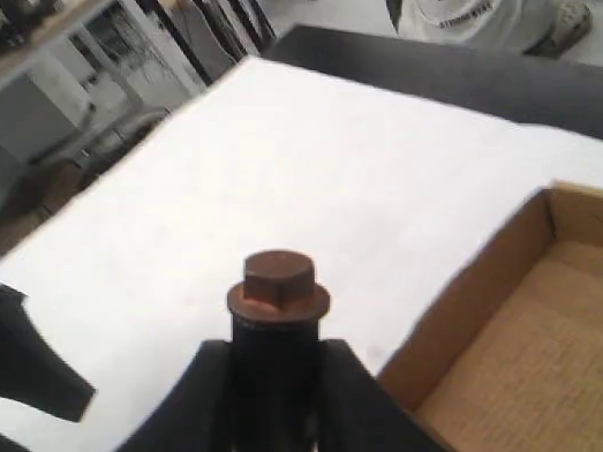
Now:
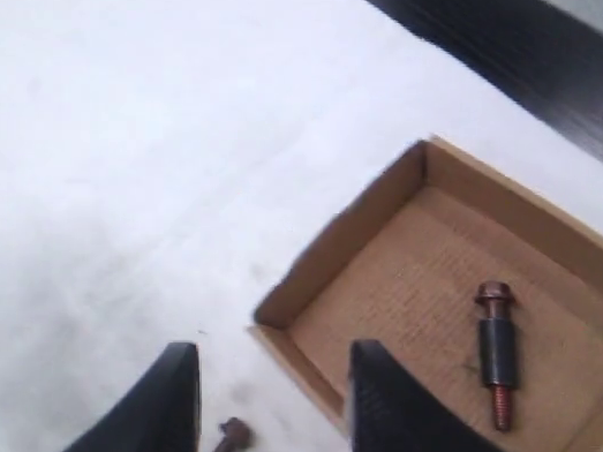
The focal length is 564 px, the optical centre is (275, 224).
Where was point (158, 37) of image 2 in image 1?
[271, 170]
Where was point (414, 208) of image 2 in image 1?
[547, 264]
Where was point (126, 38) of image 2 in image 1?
[243, 177]
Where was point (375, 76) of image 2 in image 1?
[480, 160]
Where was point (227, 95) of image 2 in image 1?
[336, 201]
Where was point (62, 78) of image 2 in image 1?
[188, 217]
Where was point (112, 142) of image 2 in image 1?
[231, 258]
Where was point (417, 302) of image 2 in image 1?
[573, 359]
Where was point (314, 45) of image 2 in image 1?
[415, 148]
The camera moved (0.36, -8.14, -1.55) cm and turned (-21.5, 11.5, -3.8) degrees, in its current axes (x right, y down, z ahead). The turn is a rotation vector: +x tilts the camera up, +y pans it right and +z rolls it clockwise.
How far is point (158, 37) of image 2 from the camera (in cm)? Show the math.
Match in image 1: (271, 170)
Lens distortion: small
Corrected for the turn = (271, 170) rotated by (21.5, -11.5, 3.8) degrees = (159, -72)
Shift in y = -72 − 37 = -109 px
Pixels from centre = -72 − 224 = -296 px
Depth = (focal length × move down − pixels from centre × move ahead) / shift = (564 × (-8.14) − (-296) × (-1.55)) / (-109) = (-4590.96 − 458.8) / (-109) = -5049.76 / (-109) = 46.3 cm
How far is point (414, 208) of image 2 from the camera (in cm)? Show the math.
Match in image 1: (547, 264)
Lens distortion: small
Corrected for the turn = (547, 264) rotated by (21.5, -11.5, 3.8) degrees = (429, 65)
Shift in y = 65 − 208 = -143 px
Pixels from centre = 65 − 224 = -159 px
Depth = (focal length × move down − pixels from centre × move ahead) / shift = (564 × (-8.14) − (-159) × (-1.55)) / (-143) = (-4590.96 − 246.45) / (-143) = -4837.41 / (-143) = 33.8 cm
